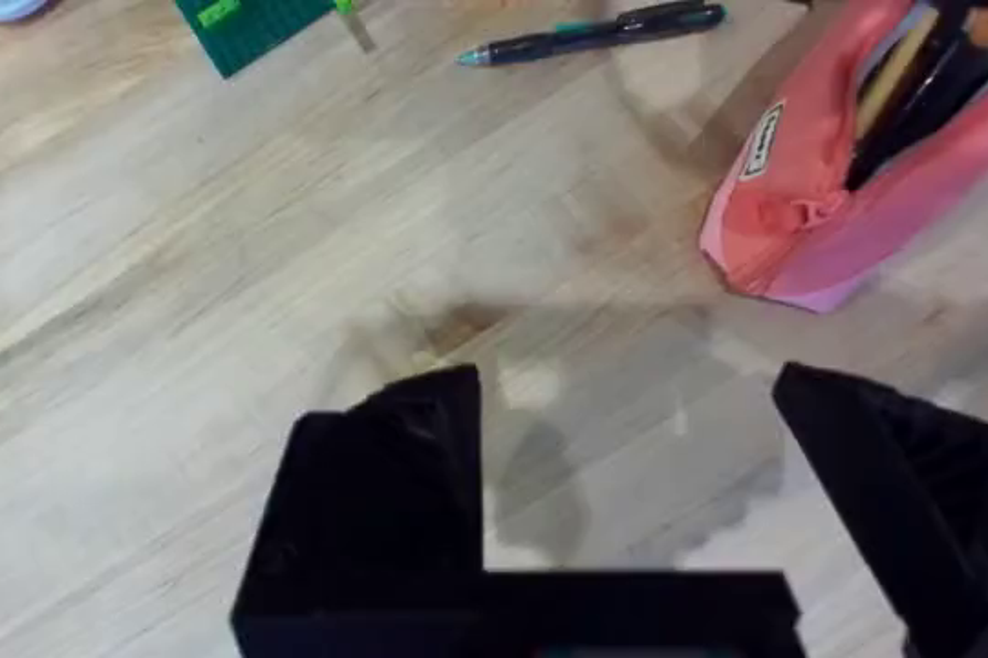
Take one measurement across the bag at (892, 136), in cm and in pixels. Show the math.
True size ≈ 9.1 cm
Edge pixels: (813, 47), (950, 202)
Size in the image = √((950 − 813)² + (202 − 47)²) = 207 px
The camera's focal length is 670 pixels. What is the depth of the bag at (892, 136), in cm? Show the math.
Distance = focal length × true size / size in the image = 670 × 9.1 / 207 = 29.5 cm
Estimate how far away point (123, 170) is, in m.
0.381
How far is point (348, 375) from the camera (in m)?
0.366
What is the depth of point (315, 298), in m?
0.370
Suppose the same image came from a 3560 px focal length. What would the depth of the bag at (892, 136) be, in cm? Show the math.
Distance = focal length × true size / size in the image = 3560 × 9.1 / 207 = 156.5 cm
